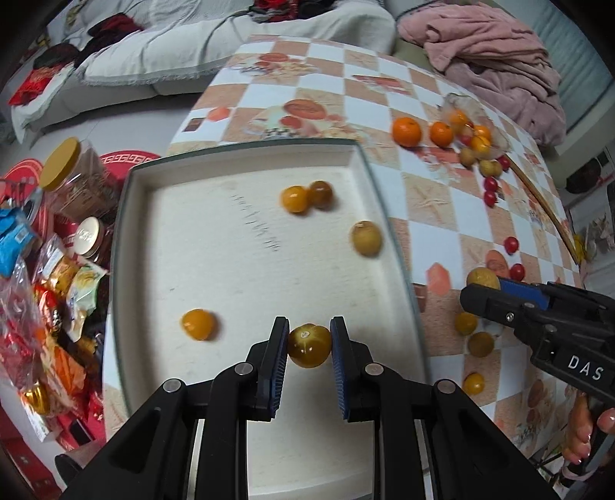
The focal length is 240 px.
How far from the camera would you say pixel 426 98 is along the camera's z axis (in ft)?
1.016

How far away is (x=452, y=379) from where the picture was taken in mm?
175

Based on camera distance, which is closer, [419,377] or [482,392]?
[419,377]

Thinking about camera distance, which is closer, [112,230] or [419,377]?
[419,377]

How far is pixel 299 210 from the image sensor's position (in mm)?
185

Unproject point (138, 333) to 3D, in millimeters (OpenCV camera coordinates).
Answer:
(-134, 56, 145)

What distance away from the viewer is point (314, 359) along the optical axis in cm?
11.1

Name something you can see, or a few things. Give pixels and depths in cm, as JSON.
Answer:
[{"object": "white tray", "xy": [246, 254], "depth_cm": 17.9}, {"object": "yellow tomato", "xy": [309, 345], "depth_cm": 11.2}]

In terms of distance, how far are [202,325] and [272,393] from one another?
0.093 m

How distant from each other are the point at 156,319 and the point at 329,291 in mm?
139

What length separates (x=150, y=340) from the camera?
14.7 centimetres

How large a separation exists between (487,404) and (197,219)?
0.346 meters

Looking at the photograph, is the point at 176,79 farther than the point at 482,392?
Yes

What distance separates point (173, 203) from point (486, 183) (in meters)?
0.378

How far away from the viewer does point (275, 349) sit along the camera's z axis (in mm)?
93

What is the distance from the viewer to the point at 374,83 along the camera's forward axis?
0.296 metres

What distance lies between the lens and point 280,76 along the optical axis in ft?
0.882

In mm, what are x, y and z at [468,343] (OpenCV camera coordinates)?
(155, 79, 184)
